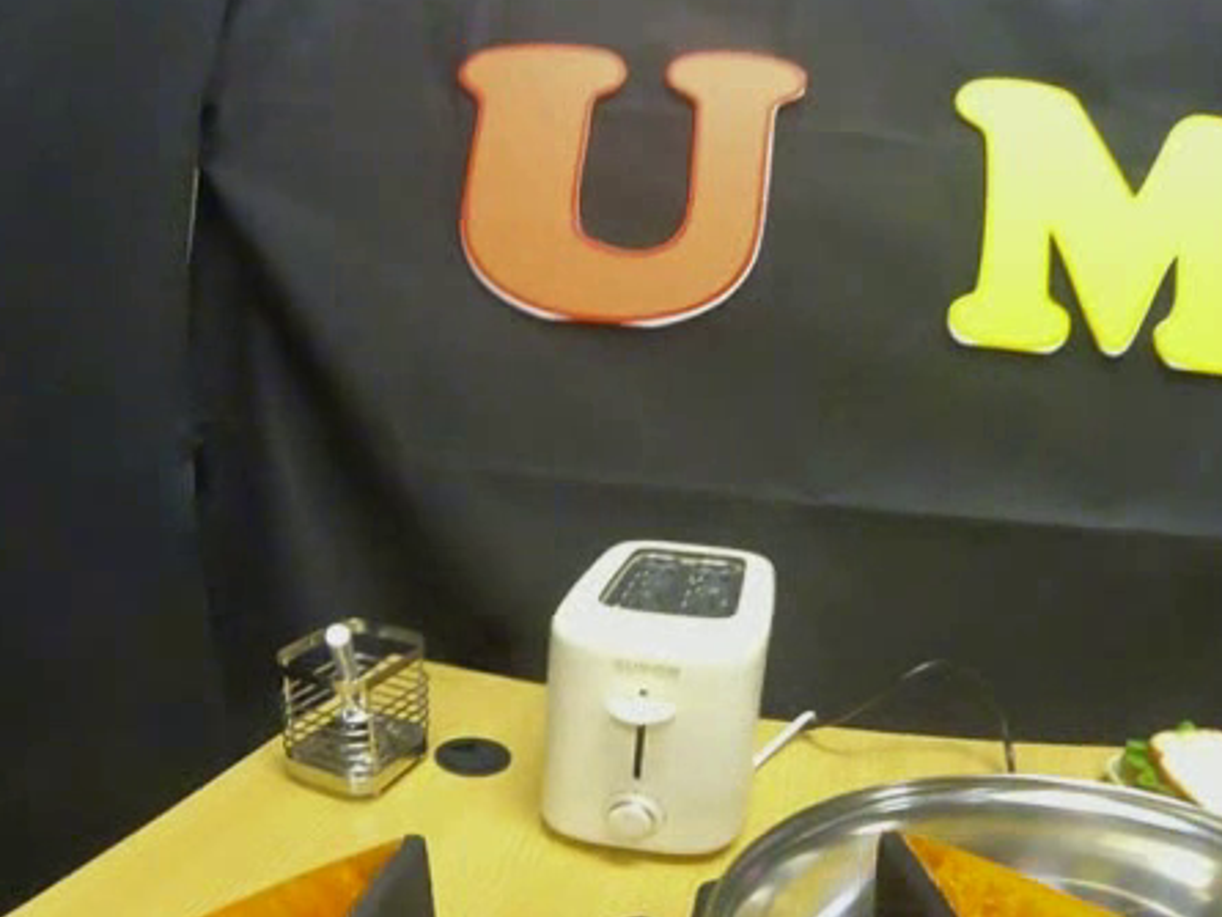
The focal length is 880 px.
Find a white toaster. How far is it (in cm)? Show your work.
Position in the image: (668, 608)
Edges: (548, 683), (760, 709)
Size in the image = sqrt((760 - 548)**2 + (709 - 683)**2) = 214 px
Physical size ~ 11.5 cm
Distance from the camera = focal length * physical size / size in the image = 880 * 11.5 / 214 = 47.3 cm
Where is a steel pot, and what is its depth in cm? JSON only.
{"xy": [1083, 822], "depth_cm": 35.5}
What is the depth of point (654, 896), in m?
0.428
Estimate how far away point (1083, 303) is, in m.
0.718
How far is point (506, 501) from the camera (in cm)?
75.9
